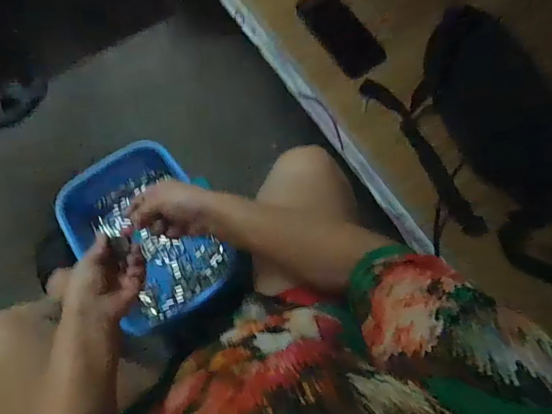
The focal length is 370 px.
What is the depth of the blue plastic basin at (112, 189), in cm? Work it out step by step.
Edge pixels: (97, 161), (187, 311)
Actual size: about 29.5 cm
Size in pixels = sqrt((187 - 97)^2 + (311 - 161)^2) = 175 px
Distance from the camera = focal length * actual size / size in pixels = 370 * 29.5 / 175 = 62.4 cm
